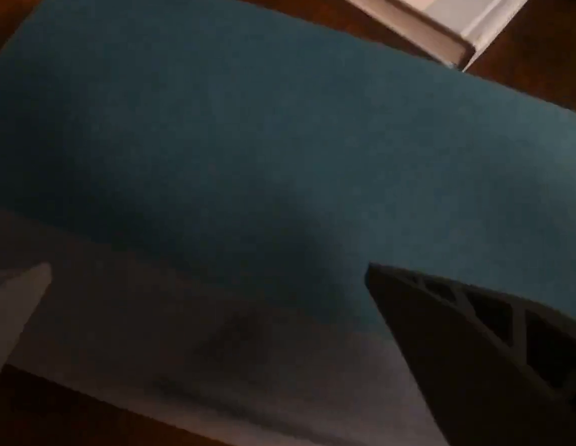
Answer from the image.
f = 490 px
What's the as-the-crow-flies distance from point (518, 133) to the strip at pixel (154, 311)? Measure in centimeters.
That's roughly 16.0 cm.

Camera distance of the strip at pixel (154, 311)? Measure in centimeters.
Somewhere near 13.2 cm.

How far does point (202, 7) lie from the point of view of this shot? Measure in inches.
Estimated at 7.6 in.

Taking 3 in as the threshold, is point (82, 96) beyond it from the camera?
Yep

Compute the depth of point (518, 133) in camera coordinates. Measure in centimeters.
Approximately 20.3 cm.

